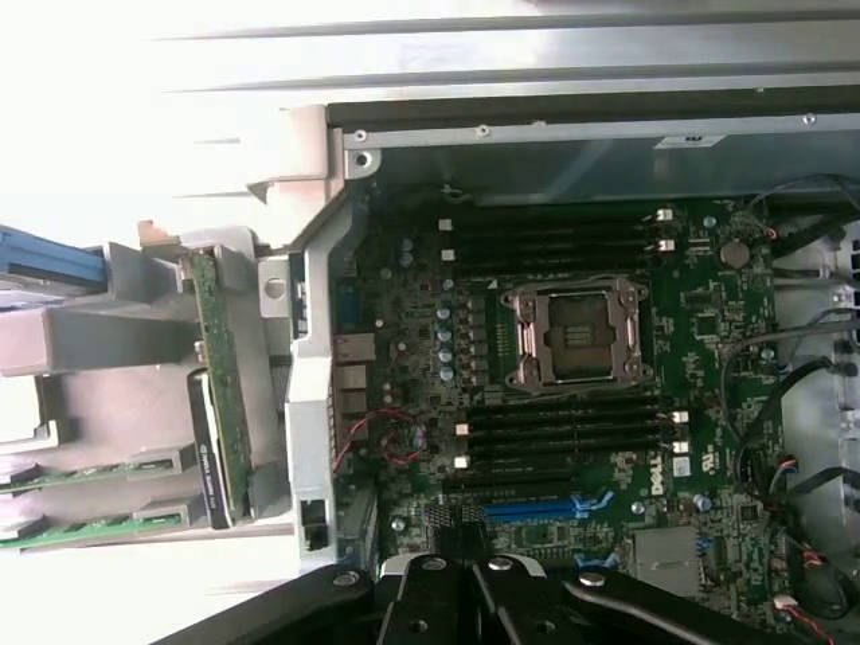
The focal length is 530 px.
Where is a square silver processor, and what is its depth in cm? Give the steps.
Pixel: (581, 343)
Edge pixels: (519, 340), (638, 332)
Apparent size = √((638 - 519)² + (340 - 332)²) = 119 px
Real size ≈ 8.2 cm
Distance = focal length × real size / apparent size = 530 × 8.2 / 119 = 36.5 cm
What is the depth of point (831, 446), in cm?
38.3
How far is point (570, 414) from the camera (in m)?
0.36
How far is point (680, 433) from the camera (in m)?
0.35
